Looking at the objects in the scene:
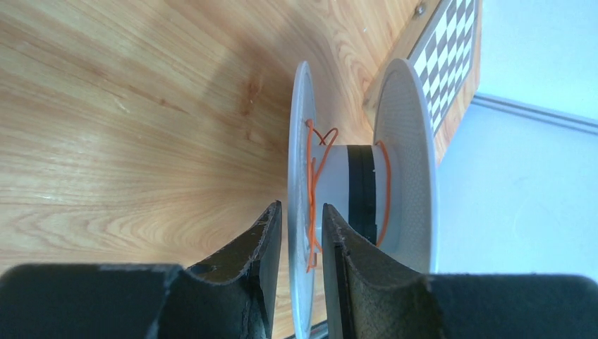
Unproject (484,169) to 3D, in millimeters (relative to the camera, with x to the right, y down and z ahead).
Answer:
(535, -10, 902)

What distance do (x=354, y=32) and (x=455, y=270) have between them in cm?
81.5

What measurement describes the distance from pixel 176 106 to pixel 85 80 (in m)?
0.050

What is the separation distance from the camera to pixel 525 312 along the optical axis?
3.2 cm

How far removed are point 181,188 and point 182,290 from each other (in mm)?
194

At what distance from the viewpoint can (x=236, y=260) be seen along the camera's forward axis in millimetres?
79

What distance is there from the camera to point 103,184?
0.171m

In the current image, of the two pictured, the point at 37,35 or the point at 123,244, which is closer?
the point at 37,35

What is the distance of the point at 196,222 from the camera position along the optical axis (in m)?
0.237

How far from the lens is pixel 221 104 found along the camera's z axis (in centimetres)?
21.2

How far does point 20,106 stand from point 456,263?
3.231 ft

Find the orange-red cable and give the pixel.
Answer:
(312, 177)

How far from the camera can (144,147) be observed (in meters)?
0.181

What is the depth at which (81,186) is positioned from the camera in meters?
0.162

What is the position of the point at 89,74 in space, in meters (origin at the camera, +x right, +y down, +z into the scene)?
(-0.103, -0.047, 0.145)

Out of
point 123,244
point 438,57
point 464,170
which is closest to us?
point 123,244

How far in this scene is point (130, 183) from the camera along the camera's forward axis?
182mm

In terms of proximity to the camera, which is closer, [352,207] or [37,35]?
[37,35]
